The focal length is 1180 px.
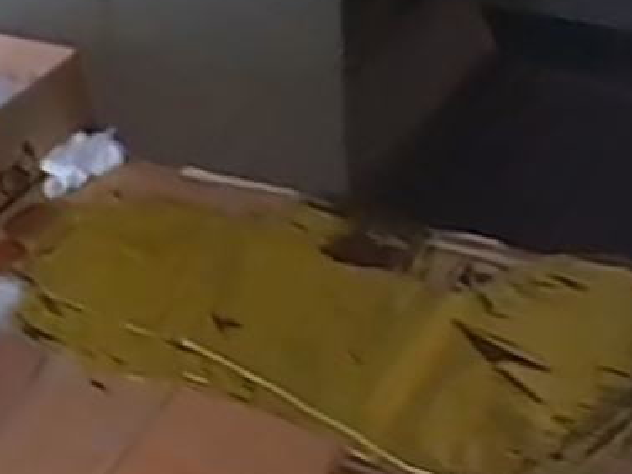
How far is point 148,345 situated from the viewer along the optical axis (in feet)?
2.33

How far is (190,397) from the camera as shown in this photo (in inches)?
26.00

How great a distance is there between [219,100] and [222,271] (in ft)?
1.70

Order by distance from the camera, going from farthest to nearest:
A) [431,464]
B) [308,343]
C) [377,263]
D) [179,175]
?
1. [179,175]
2. [377,263]
3. [308,343]
4. [431,464]

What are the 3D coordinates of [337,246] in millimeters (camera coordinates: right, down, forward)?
(14, 6, 778)

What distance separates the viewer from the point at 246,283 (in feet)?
2.44

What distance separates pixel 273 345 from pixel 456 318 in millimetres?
116

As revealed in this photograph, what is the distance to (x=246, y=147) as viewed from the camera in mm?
1316

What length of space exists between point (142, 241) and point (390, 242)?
0.17 m

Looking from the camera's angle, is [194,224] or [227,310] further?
[194,224]

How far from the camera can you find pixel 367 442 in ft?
2.09

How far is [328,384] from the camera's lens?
676mm

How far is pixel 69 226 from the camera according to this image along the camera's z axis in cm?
79.4

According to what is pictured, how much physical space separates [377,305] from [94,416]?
19.4 centimetres

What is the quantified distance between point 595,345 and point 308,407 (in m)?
0.19

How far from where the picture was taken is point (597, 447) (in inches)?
26.31

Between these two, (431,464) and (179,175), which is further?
(179,175)

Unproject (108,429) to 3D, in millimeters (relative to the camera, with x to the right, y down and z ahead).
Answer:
(-115, 107, 644)

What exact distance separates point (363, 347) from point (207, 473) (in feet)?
0.45

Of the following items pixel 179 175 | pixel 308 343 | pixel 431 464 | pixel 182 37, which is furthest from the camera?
pixel 182 37

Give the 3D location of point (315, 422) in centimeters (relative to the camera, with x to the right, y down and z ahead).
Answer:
(0.0, 10.3, 65.6)

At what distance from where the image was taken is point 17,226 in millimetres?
814

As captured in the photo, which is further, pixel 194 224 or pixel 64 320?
pixel 194 224
